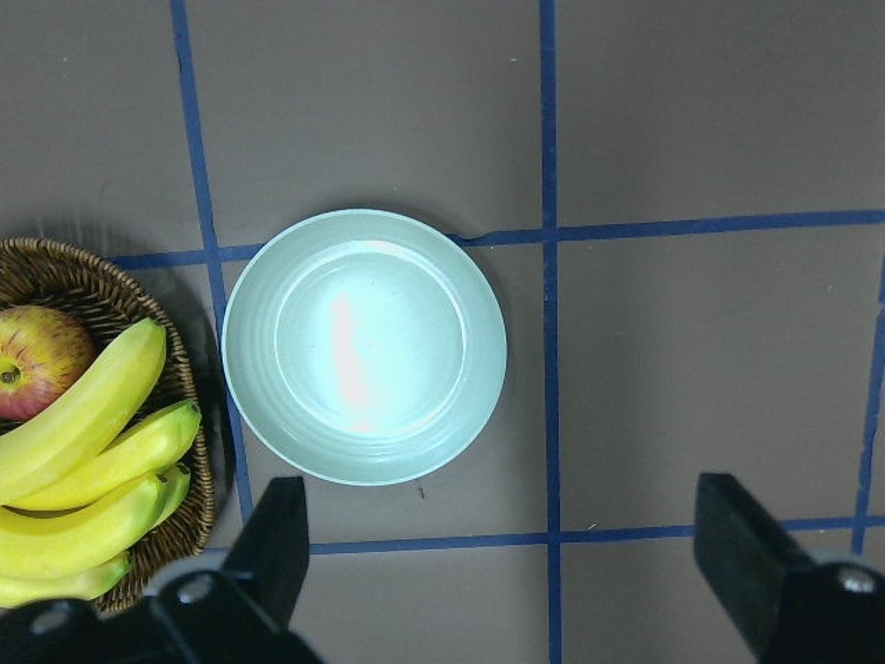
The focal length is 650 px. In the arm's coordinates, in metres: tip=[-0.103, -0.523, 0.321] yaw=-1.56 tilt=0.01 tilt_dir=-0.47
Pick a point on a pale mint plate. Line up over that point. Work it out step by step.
Pale mint plate: pixel (364, 339)
Where the gripper would land: (477, 301)
Gap right in the image: about -0.082 m
Gap up in the image: about -0.029 m
Image right, in the arm's axes = (cos(yaw), sin(yaw)) = (cos(-1.56), sin(-1.56)) = (0.011, -1.000)
Image up, in the arm's axes = (-sin(yaw), cos(yaw)) = (1.000, 0.011)
Move = gap right * image right + gap up * image up = -0.082 * (0.011, -1.000) + (-0.029) * (1.000, 0.011) = (-0.030, 0.082) m
Target = tip + move = (-0.103, -0.523) + (-0.030, 0.082) = (-0.133, -0.441) m
Distance to move = sqrt((-0.030)^2 + 0.082^2) = 0.087 m
Lined up already (within 0.02 m)? 0.087 >= 0.02, so no
